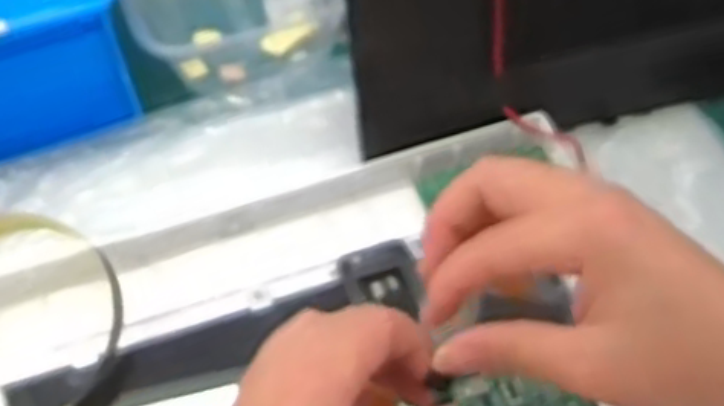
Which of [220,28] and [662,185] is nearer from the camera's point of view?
[662,185]

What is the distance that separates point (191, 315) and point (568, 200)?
18.3 cm

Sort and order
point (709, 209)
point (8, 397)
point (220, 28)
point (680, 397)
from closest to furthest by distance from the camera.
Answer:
point (680, 397) → point (8, 397) → point (709, 209) → point (220, 28)

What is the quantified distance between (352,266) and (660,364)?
170 millimetres

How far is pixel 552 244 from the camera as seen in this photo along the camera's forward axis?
0.877 feet

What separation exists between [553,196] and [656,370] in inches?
2.31

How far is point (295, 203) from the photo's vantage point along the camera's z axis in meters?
0.421

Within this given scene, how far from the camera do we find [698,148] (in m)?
0.442

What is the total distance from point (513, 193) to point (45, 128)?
0.252 metres

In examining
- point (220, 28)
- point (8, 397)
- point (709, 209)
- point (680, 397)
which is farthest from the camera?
point (220, 28)

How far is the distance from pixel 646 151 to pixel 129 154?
245mm

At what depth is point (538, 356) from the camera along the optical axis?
0.899 feet

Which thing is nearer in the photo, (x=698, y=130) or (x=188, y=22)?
(x=698, y=130)

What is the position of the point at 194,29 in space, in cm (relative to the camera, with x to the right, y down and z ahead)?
(-8.8, -9.2, 49.6)

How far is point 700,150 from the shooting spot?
44.2cm

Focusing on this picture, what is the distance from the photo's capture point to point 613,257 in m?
0.260

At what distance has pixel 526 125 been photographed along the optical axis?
429 millimetres

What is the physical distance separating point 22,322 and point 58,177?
0.071m

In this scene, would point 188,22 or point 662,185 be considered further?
point 188,22

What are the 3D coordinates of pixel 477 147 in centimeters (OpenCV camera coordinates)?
(5.4, -2.6, 42.9)

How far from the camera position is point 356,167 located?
1.402ft

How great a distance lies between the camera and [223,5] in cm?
50.9

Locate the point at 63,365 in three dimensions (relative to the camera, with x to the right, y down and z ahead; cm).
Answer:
(-12.2, 6.6, 37.7)
